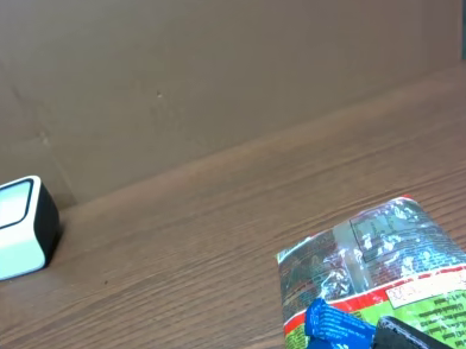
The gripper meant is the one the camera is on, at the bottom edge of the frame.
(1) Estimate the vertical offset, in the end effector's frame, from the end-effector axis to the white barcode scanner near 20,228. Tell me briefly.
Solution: It's 17.0 cm down in the gripper's frame.
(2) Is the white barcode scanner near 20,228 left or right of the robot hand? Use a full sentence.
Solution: Compared with the jaws, the white barcode scanner near 20,228 is off to the left.
